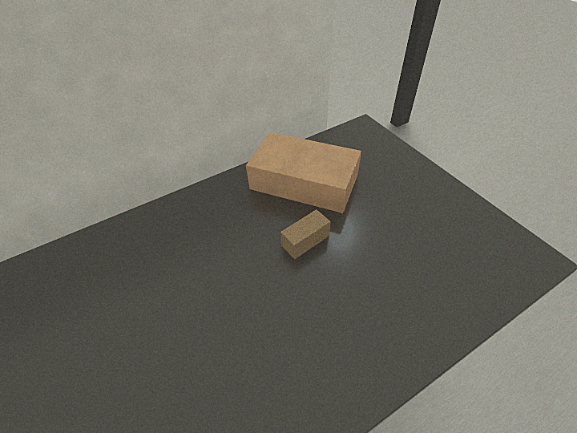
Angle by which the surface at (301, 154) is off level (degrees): 0°
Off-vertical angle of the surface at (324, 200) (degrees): 0°
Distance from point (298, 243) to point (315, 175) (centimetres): 16.9 centimetres
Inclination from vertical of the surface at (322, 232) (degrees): 1°
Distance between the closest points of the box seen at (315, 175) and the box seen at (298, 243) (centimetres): 5.0 centimetres
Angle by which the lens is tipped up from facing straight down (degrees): 41°
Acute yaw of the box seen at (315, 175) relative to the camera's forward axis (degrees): 66°
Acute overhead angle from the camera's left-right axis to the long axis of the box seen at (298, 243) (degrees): 38°
